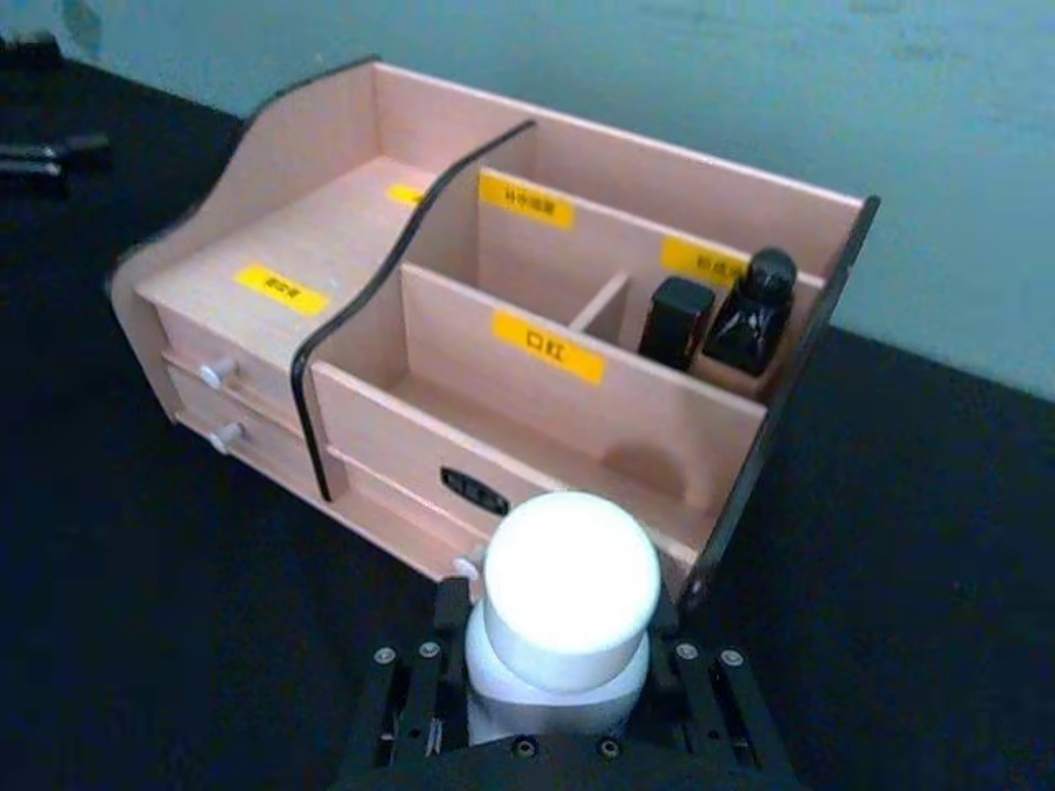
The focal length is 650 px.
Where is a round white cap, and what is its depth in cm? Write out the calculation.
Pixel: (569, 567)
Opposite edges: (572, 491), (572, 691)
Size in pixels = 691 - 491 = 200 px
True size ≈ 3.8 cm
Depth = focal length · true size / size in pixels = 650 · 3.8 / 200 = 12.3 cm
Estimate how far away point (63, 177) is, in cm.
31.0
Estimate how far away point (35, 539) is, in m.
0.291
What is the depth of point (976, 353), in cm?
40.4
